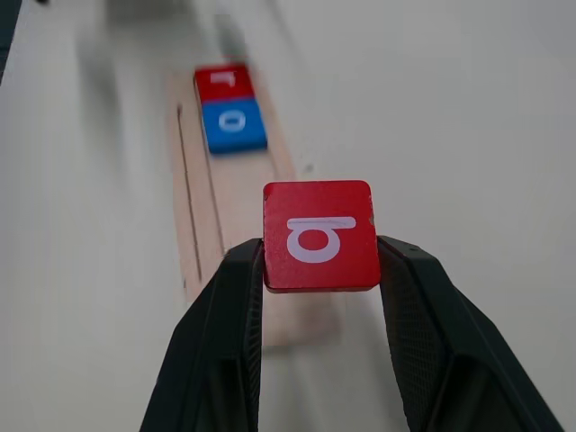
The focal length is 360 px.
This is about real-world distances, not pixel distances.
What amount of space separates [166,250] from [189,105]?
86 millimetres

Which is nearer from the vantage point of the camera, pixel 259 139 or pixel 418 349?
pixel 418 349

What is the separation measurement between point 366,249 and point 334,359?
0.07 metres

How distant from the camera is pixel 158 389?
5.7 centimetres

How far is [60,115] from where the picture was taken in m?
0.20

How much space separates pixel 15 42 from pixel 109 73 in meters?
0.07

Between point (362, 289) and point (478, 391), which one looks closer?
point (478, 391)

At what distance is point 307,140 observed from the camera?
0.20m

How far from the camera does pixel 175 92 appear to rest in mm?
207

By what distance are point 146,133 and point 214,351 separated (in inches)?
6.41

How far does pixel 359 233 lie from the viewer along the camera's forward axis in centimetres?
9.6

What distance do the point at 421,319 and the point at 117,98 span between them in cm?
20.6

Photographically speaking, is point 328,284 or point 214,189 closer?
point 328,284

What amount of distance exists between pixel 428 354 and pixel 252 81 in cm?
19.1

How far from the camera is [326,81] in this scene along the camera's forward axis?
22.6cm

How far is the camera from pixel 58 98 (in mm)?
206

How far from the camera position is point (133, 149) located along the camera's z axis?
0.19 m

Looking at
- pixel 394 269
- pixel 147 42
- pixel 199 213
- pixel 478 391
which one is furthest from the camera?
pixel 147 42

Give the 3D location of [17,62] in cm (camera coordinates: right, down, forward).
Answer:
(-16.6, -9.5, 22.0)

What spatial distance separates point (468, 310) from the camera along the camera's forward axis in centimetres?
6.6

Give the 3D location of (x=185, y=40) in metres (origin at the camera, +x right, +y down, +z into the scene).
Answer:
(-0.066, -0.117, 0.237)

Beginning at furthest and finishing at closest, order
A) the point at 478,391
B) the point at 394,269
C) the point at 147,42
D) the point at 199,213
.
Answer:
the point at 147,42 → the point at 199,213 → the point at 394,269 → the point at 478,391

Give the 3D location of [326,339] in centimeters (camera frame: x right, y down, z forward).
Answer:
(1.7, 5.1, 14.5)
